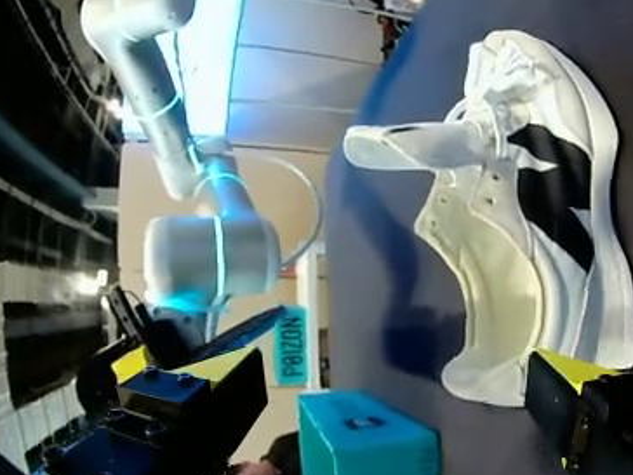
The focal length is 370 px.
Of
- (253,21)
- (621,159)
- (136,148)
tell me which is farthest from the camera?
(253,21)

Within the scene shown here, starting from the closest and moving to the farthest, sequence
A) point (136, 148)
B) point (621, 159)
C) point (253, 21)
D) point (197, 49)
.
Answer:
point (621, 159)
point (197, 49)
point (136, 148)
point (253, 21)

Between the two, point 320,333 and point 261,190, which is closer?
point 320,333

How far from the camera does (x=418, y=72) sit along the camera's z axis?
1.658ft

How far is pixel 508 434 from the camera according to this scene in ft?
0.930

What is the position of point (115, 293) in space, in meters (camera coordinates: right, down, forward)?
(-0.153, 0.042, 0.246)

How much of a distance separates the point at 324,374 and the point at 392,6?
236.5cm

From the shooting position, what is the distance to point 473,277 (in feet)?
0.749

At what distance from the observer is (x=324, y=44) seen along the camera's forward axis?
8.209ft

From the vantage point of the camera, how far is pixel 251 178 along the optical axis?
2.278 metres

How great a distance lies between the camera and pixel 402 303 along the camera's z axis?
54.9cm

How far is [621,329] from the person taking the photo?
159 millimetres

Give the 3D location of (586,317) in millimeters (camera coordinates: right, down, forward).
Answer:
(146, 48, 160)

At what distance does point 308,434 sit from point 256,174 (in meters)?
1.802

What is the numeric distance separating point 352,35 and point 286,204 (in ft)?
4.732

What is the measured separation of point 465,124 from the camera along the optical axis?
0.201m

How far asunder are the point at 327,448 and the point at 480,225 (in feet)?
2.249

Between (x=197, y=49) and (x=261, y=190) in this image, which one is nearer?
(x=197, y=49)

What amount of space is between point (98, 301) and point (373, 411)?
647.0 centimetres

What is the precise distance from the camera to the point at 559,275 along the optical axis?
0.162m

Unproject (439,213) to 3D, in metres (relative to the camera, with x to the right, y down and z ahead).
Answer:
(0.080, -0.016, 0.232)

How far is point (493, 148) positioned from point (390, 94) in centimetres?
47.3
